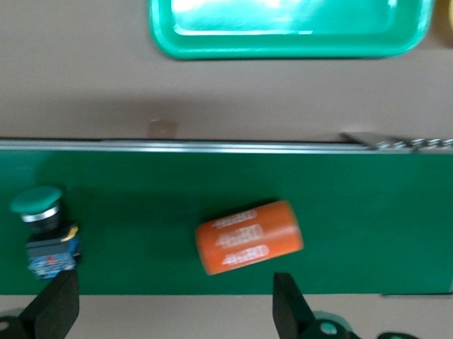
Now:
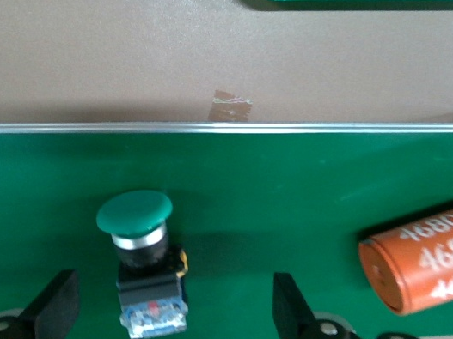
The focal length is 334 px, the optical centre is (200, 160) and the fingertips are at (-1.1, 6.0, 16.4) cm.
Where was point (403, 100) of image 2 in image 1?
[293, 124]
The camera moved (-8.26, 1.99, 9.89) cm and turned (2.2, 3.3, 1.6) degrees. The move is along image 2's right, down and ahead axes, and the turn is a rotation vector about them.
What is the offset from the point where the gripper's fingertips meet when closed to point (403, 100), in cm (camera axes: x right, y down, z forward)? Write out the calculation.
In image 1: (293, 124)
Lens distortion: small
Corrected for the turn = (293, 124) rotated by (-2.2, -3.3, -1.6) degrees = (271, 135)
Disparity in x = 271 − 403 = -132 px
Pixels from centre = 271 − 200 = 71 px
Depth = (focal length × move right − pixels from centre × move ahead) ÷ disparity = (334 × (-8.26) − 71 × 9.89) ÷ (-132) = (-2758.84 − 702.19) ÷ (-132) = -3461.03 ÷ (-132) = 26.2 cm
Right of the camera ≈ 16.1 cm
Down from the camera ≈ -4.7 cm
From the fingertips = (right, down, depth) − fingertips = (16.1, -4.7, 26.2) − (-1.1, 6.0, 16.4) = (17.2, -10.7, 9.8) cm
Between the fingers? no
